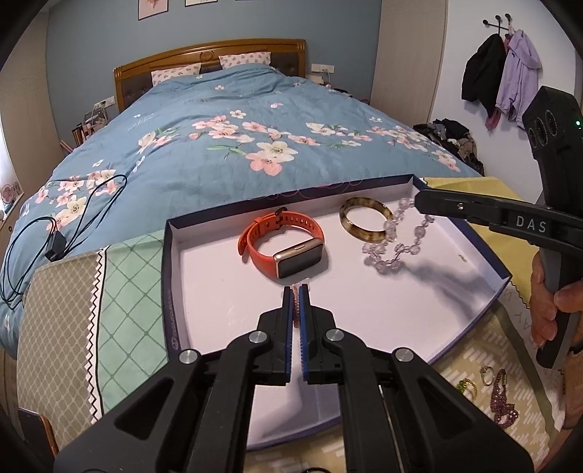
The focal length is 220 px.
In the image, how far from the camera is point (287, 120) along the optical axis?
2.484ft

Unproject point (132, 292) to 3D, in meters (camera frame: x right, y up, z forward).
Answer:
(-0.144, -0.052, 0.157)

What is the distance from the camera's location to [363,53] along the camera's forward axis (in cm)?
175.9

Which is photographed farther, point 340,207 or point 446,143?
point 446,143

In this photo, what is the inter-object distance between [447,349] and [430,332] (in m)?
0.040

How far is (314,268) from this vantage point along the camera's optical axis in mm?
189

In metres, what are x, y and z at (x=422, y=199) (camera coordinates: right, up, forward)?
(0.099, 0.027, 0.152)

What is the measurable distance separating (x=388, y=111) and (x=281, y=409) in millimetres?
2583

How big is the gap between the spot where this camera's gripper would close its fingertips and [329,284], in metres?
0.056

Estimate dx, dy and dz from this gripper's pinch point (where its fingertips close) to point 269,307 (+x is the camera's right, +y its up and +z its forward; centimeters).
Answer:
(-1.8, -2.0, 3.0)

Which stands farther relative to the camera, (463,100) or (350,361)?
(463,100)

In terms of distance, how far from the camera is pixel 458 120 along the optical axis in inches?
49.19

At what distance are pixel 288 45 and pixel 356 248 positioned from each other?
7.171 ft

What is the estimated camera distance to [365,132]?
2.382ft

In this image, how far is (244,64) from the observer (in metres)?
1.386

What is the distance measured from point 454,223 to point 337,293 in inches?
6.86

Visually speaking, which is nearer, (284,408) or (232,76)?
(284,408)

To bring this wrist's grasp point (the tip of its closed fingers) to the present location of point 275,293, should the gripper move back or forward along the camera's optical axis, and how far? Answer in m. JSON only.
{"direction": "forward", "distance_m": 0.039}

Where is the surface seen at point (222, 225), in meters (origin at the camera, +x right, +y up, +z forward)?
(-0.067, 0.009, 0.203)

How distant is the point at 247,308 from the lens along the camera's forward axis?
0.160 metres

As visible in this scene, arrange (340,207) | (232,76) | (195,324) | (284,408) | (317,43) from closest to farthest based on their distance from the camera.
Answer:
(284,408) → (195,324) → (340,207) → (232,76) → (317,43)

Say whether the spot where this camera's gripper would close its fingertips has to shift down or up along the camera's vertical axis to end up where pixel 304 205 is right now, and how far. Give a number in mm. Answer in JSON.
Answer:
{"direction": "up", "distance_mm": 64}

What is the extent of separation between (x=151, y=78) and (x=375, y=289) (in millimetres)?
2189

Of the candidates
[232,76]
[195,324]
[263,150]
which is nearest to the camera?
[195,324]

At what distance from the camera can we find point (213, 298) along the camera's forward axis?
16.3 centimetres

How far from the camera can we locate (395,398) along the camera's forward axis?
5.4 cm
